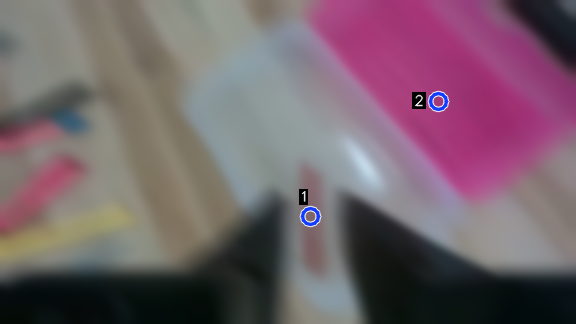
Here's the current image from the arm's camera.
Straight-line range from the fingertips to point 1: 0.165 m.
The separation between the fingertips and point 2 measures 0.229 m.
